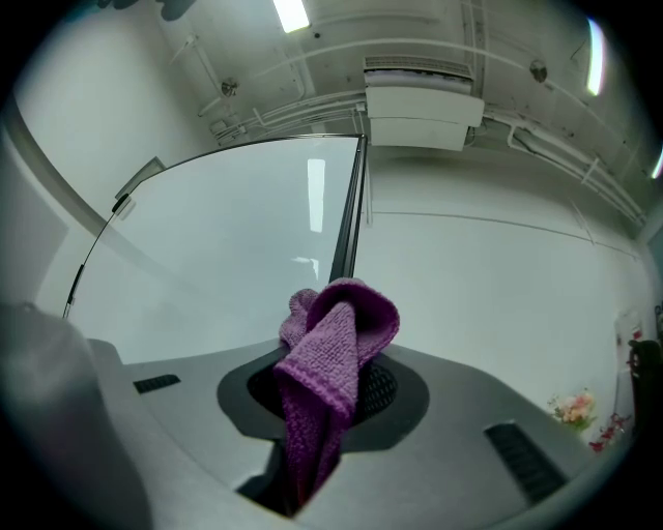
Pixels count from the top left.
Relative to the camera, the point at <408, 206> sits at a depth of 100.9 cm.
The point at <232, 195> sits 23.3 cm from the camera.
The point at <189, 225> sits 21.1 cm from the camera.
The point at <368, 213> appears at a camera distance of 101.7 cm.
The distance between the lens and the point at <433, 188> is 104.1 cm.
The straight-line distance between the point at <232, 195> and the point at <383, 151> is 183.4 cm.
